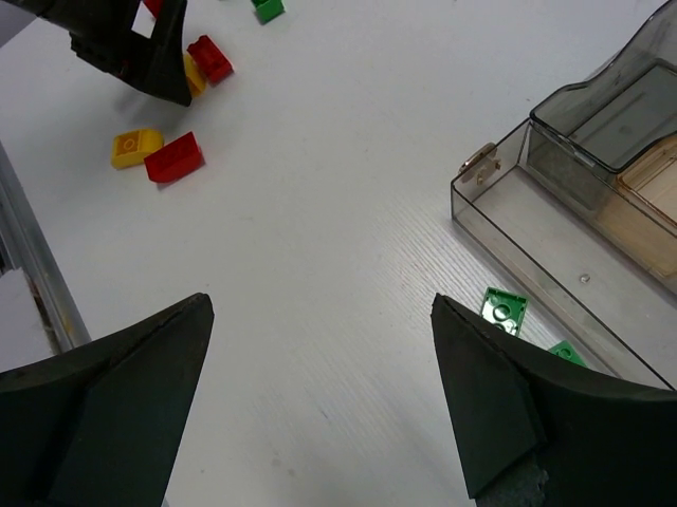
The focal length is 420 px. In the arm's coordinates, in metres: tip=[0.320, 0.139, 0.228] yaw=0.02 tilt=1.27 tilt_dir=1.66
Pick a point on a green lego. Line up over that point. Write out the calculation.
Green lego: at (504, 308)
Going straight down, the gripper lands at: (390, 370)
Offset right in the image ≈ 0.094 m
Offset up in the image ≈ 0.045 m
Image right, in the arm's axes = (cos(yaw), sin(yaw)) = (cos(0.02), sin(0.02)) = (1.000, 0.020)
Image up, in the arm's axes = (-sin(yaw), cos(yaw)) = (-0.020, 1.000)
Move = offset right × image right + offset up × image up = 0.094 × (1.000, 0.020) + 0.045 × (-0.020, 1.000) = (0.093, 0.047) m
Goal = tip + move = (0.320, 0.139) + (0.093, 0.047) = (0.413, 0.186) m
Distance to move = √(0.093² + 0.047²) = 0.104 m
Lined up before moving (within 0.02 m)? 0.104 ≥ 0.02, so no
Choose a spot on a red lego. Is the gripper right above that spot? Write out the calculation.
Red lego: at (175, 161)
Going straight down, the gripper lands at: (390, 370)
Offset right in the image ≈ -0.221 m
Offset up in the image ≈ 0.221 m
Image right, in the arm's axes = (cos(yaw), sin(yaw)) = (cos(0.02), sin(0.02)) = (1.000, 0.020)
Image up, in the arm's axes = (-sin(yaw), cos(yaw)) = (-0.020, 1.000)
Move = offset right × image right + offset up × image up = -0.221 × (1.000, 0.020) + 0.221 × (-0.020, 1.000) = (-0.225, 0.217) m
Goal = tip + move = (0.320, 0.139) + (-0.225, 0.217) = (0.095, 0.356) m
Distance to move = √((-0.225)² + 0.217²) = 0.313 m
Lined up (within 0.02 m)? 0.313 ≥ 0.02, so no
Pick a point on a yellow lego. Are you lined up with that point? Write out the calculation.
Yellow lego: at (132, 147)
Going straight down, the gripper lands at: (390, 370)
Offset right in the image ≈ -0.283 m
Offset up in the image ≈ 0.253 m
Image right, in the arm's axes = (cos(yaw), sin(yaw)) = (cos(0.02), sin(0.02)) = (1.000, 0.020)
Image up, in the arm's axes = (-sin(yaw), cos(yaw)) = (-0.020, 1.000)
Move = offset right × image right + offset up × image up = -0.283 × (1.000, 0.020) + 0.253 × (-0.020, 1.000) = (-0.288, 0.247) m
Goal = tip + move = (0.320, 0.139) + (-0.288, 0.247) = (0.032, 0.386) m
Distance to move = √((-0.288)² + 0.247²) = 0.379 m
Lined up (within 0.02 m)? 0.379 ≥ 0.02, so no
